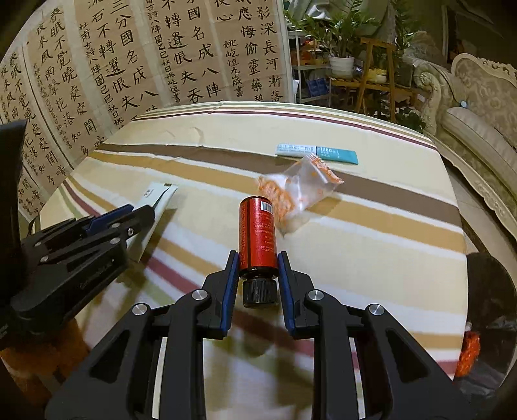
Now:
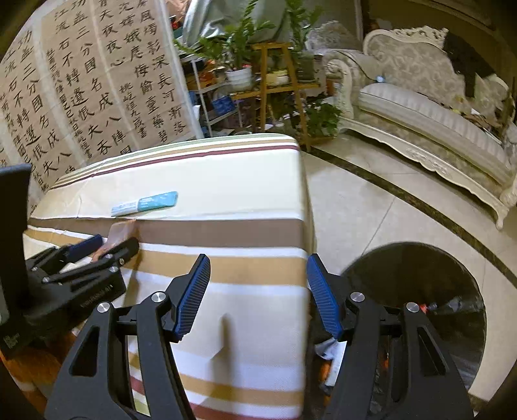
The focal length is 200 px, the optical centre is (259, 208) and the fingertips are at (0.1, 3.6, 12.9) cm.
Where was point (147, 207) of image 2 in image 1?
[329, 157]
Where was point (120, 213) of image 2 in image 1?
[291, 153]
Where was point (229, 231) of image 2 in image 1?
[416, 202]
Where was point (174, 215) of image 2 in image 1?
[361, 173]
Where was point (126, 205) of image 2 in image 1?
[300, 147]
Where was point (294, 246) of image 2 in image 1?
[458, 226]
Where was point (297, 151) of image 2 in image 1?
[438, 152]
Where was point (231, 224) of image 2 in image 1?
[415, 196]
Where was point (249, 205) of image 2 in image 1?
[424, 185]
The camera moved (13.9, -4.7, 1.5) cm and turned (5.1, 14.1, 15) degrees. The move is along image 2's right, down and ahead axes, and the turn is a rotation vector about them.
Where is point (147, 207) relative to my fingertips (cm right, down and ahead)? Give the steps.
Same point in image 1: (329, 157)
Lens distortion: too large to triangulate
Estimated depth ≈ 20.9 cm
Right of the camera ≈ -13.2 cm
Down from the camera ≈ -0.1 cm
Offset = (right, down, depth) - fingertips = (-13.2, -0.1, 20.9) - (0.1, 3.6, 12.9) = (-13.3, -3.7, 8.0) cm
Between the fingers? no
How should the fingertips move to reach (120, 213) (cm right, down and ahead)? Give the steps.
Same point in image 1: (291, 153)
Lens distortion: too large to triangulate
Estimated depth ≈ 20.6 cm
Right of the camera ≈ -17.4 cm
Down from the camera ≈ 0.6 cm
Offset = (right, down, depth) - fingertips = (-17.4, 0.6, 20.6) - (0.1, 3.6, 12.9) = (-17.5, -3.0, 7.7) cm
Between the fingers? no
